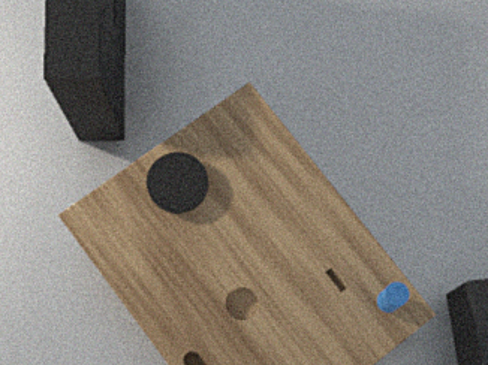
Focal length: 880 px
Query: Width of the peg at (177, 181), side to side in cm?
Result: 3.3 centimeters
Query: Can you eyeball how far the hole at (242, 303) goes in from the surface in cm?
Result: 0.5 centimeters
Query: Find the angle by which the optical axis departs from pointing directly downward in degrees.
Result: 15°
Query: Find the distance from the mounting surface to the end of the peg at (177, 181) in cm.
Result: 0.6 centimeters
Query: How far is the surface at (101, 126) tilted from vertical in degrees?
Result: 0°
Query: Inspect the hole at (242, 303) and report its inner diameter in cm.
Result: 1.8 centimeters
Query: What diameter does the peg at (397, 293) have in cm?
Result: 1.2 centimeters
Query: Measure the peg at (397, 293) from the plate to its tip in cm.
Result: 2.8 centimeters
